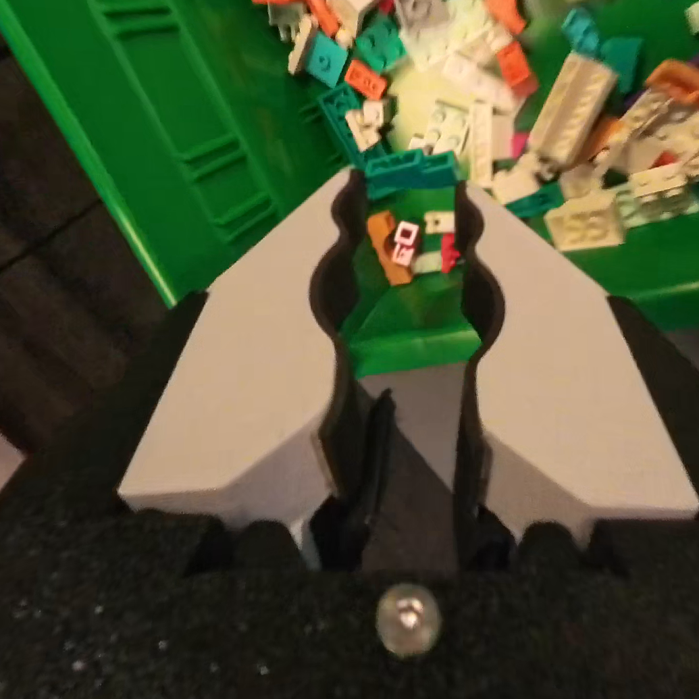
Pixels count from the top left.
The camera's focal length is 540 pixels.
Operator: Camera distance of the spot at pixel (470, 211)? I need it in inches. No need to be exact. Return JSON.
Robot: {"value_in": 4}
Operator: Camera distance of the spot at pixel (50, 335)? I need it in inches. No need to be exact. Return JSON.
Robot: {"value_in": 74}
Operator: Camera distance of the spot at pixel (613, 182)? I need it in inches. No need to be exact. Return JSON.
Robot: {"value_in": 7}
Operator: Camera distance of the spot at pixel (331, 144)? I need it in inches. No need to be exact. Return JSON.
Robot: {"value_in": 9}
Operator: Camera distance of the spot at pixel (670, 403)? I need it in inches. No need to be exact. Return JSON.
Robot: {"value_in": 3}
